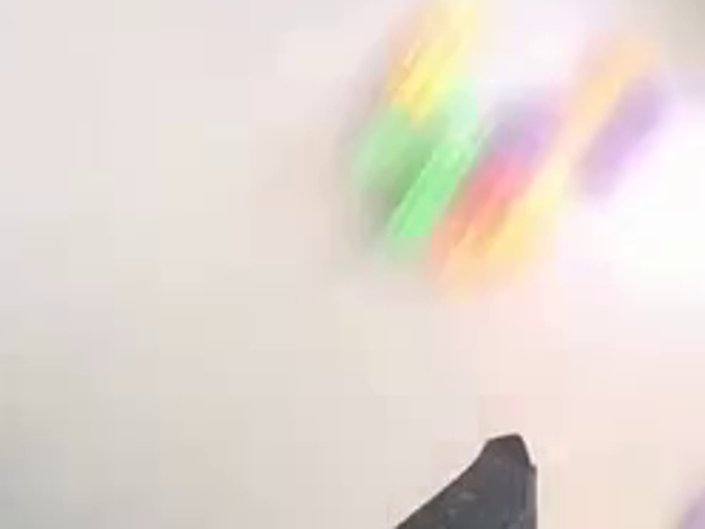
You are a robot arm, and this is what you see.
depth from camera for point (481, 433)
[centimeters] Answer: ~33.5cm
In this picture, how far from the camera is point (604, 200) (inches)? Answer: ~15.3in
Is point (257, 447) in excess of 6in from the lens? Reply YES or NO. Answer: YES
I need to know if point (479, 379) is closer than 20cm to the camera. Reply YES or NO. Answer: NO
